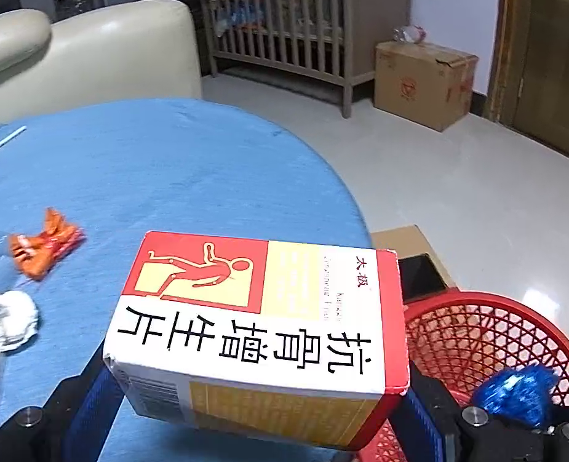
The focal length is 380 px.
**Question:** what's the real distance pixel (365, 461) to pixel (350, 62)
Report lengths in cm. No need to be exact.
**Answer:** I'd say 195 cm.

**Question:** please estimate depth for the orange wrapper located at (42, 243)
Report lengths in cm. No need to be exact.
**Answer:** The orange wrapper located at (42, 243) sits about 31 cm away.

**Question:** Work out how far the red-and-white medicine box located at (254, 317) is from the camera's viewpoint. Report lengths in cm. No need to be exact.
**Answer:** Looks like 9 cm.

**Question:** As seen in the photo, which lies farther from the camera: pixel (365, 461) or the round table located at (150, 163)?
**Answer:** That's the round table located at (150, 163).

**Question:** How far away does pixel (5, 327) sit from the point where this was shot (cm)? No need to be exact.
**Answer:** Approximately 23 cm.

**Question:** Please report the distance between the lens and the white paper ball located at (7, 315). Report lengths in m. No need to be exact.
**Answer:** Looks like 0.23 m.

